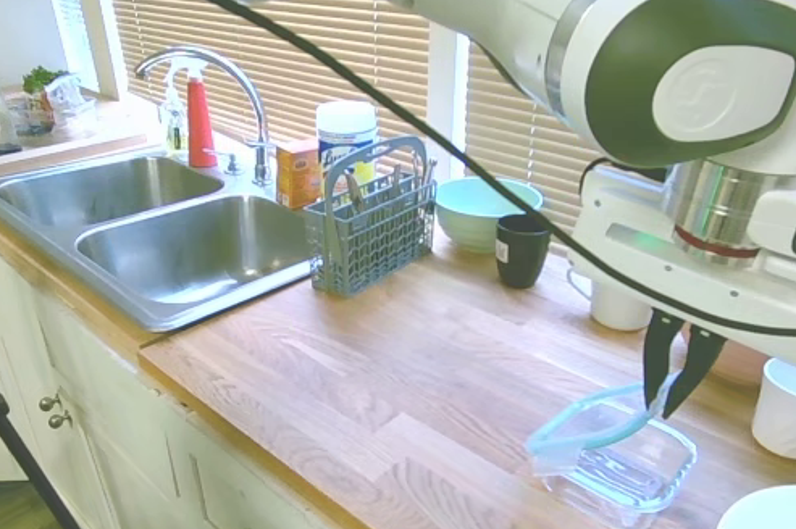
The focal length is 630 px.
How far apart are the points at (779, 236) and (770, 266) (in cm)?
3.4
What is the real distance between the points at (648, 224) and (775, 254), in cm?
8.2
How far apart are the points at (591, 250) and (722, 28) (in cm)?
21.2
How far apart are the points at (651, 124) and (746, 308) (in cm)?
17.4
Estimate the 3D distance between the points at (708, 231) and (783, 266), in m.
0.049
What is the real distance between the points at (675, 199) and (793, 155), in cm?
6.8
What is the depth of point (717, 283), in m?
0.410
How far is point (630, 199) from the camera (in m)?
0.429
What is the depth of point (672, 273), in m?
0.430
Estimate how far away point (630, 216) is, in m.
0.434
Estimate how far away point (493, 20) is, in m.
0.377
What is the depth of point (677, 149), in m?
0.305
